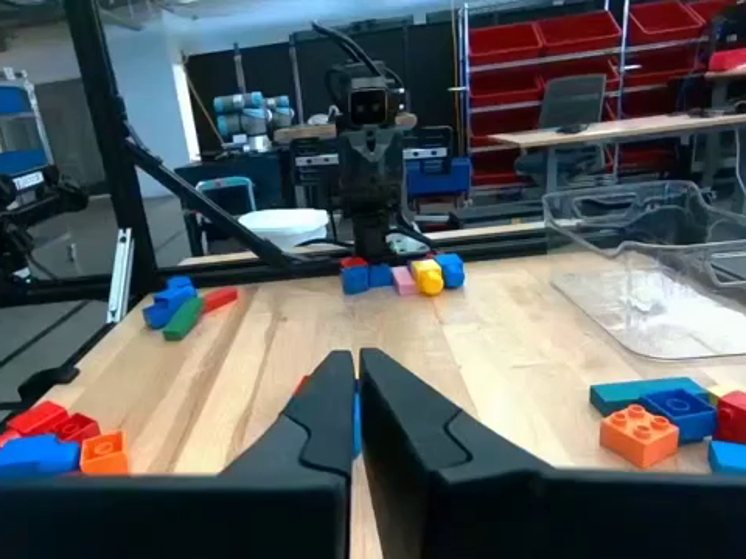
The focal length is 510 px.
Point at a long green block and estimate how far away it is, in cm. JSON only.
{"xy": [614, 395], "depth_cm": 37.6}
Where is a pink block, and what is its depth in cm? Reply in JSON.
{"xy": [406, 288], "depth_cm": 65.6}
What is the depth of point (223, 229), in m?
0.779
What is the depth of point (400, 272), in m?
0.697
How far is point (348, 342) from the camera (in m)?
0.543
